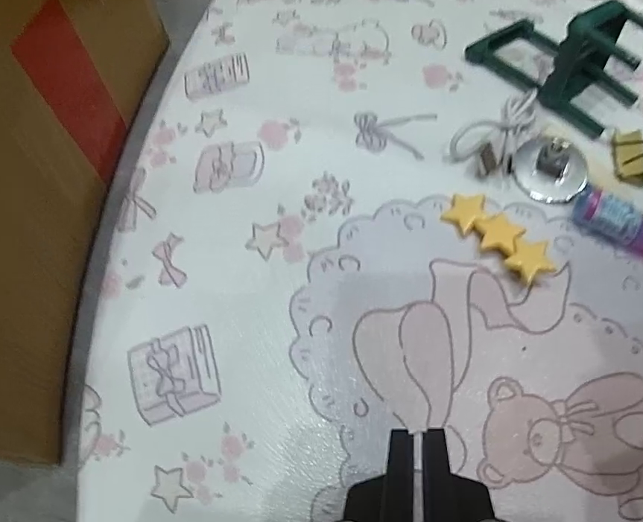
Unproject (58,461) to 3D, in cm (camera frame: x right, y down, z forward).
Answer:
(-12.6, 8.4, 17.2)

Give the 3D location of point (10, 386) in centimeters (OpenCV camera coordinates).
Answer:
(-12.8, 4.3, 14.8)

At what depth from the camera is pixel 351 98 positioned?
0.24m

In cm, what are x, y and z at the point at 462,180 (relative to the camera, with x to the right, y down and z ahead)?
(6.5, -3.9, 20.7)

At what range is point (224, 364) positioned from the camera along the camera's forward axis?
181mm

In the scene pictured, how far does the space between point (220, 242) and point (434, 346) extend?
0.349 feet

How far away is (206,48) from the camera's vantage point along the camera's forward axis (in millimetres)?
289

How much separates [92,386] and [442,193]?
0.600 ft

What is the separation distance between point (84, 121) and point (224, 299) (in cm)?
12.2

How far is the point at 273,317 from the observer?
18.8 cm

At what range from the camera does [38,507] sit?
163 millimetres

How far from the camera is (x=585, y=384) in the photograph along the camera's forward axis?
155 mm

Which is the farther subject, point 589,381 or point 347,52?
point 347,52

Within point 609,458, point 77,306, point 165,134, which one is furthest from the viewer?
point 165,134

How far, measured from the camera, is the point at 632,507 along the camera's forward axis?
128 mm

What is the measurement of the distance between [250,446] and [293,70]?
8.22 inches

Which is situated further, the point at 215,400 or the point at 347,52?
the point at 347,52

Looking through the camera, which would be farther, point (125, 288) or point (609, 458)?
point (125, 288)

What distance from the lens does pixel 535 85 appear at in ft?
0.74

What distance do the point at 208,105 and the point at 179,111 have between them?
19mm

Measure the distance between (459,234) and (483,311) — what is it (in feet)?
0.12

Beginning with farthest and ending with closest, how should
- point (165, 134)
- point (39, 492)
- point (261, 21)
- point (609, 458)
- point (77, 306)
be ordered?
point (261, 21)
point (165, 134)
point (77, 306)
point (39, 492)
point (609, 458)

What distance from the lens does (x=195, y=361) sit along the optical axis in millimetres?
184
